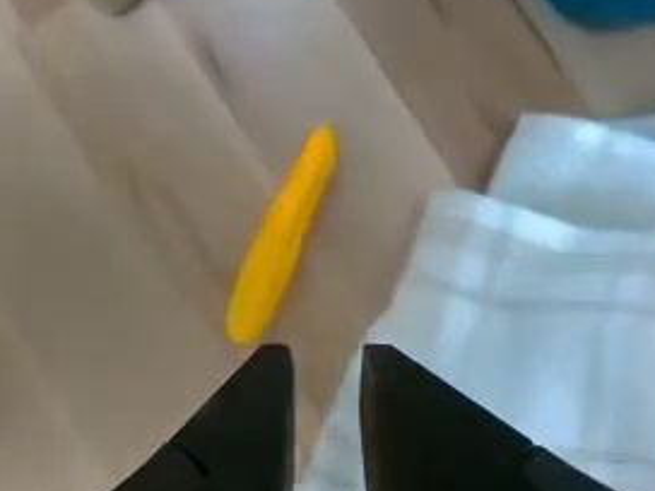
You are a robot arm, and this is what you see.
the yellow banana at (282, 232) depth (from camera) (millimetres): 219
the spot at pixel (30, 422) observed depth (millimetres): 231
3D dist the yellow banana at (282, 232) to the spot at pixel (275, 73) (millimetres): 49
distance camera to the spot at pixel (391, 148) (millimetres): 233
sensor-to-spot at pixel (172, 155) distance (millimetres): 232
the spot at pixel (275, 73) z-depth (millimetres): 232
